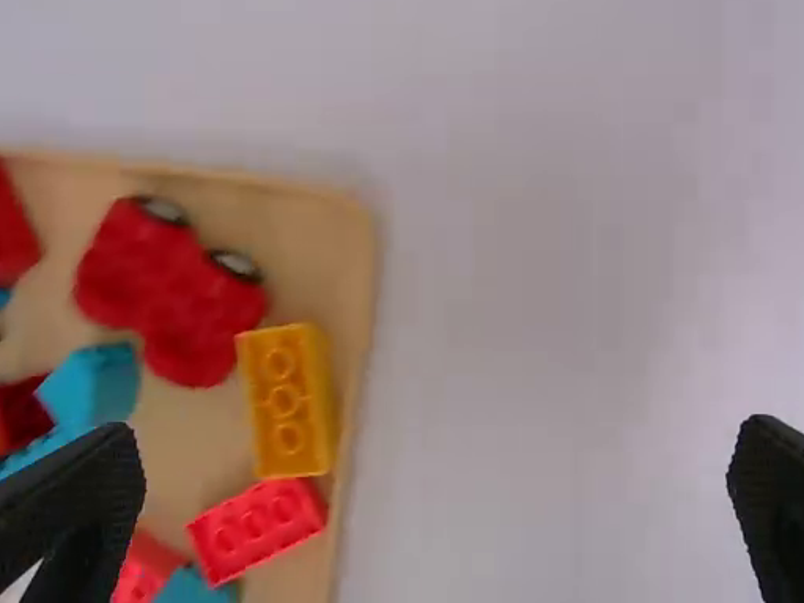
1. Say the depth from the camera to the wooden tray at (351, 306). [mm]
approximately 281mm
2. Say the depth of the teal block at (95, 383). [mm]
approximately 280mm
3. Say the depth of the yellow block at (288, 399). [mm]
approximately 268mm
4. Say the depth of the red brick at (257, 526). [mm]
approximately 279mm
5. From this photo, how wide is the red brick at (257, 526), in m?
approximately 0.032m
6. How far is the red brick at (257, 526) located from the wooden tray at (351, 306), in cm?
approximately 11.0cm
